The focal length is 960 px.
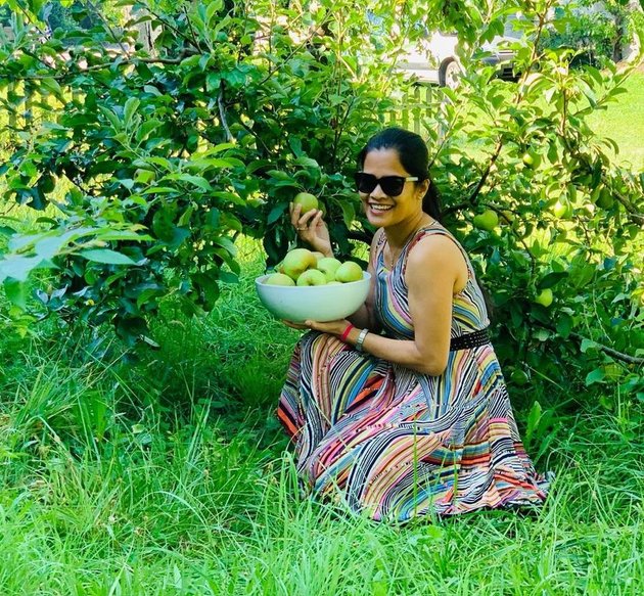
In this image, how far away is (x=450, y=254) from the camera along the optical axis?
2.88m

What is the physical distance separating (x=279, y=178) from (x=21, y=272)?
1856 mm

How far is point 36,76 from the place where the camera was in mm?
3230

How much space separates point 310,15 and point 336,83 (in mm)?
277

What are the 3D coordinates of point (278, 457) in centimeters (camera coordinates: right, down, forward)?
(-14, 53, 321)

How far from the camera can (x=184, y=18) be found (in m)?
3.17

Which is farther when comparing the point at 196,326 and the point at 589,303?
the point at 196,326

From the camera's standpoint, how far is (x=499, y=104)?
324 cm

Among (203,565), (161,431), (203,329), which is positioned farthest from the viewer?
(203,329)

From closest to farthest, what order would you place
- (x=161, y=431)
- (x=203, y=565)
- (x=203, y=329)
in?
(x=203, y=565) → (x=161, y=431) → (x=203, y=329)

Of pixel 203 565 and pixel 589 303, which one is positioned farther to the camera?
pixel 589 303

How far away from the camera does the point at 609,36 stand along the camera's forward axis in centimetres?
1095

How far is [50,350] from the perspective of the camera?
3.79m

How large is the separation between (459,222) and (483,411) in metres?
0.88

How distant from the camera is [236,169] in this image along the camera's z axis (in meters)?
2.89

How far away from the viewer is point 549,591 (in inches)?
86.4

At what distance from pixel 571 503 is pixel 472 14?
1.75 metres

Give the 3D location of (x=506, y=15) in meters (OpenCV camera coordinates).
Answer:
(0.64, -0.98, 3.36)

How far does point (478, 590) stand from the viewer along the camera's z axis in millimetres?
2230

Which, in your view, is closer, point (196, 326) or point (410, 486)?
point (410, 486)

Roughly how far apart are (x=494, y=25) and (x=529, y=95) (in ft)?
0.93

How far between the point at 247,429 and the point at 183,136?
105 cm

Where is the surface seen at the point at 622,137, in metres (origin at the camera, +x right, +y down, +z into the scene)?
(3.30, -1.77, 10.60)
